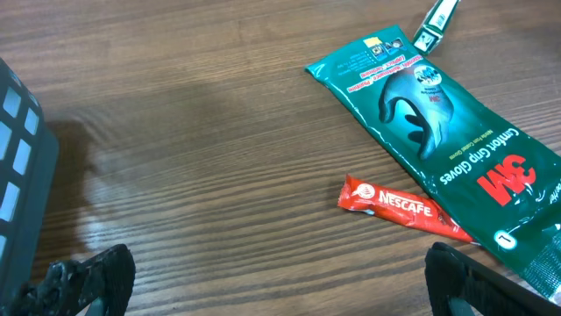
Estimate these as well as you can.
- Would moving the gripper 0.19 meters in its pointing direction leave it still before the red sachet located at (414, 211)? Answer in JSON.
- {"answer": false}
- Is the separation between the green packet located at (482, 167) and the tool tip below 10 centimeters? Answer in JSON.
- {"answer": false}
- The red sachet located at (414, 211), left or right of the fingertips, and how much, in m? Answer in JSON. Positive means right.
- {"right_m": 0.115}
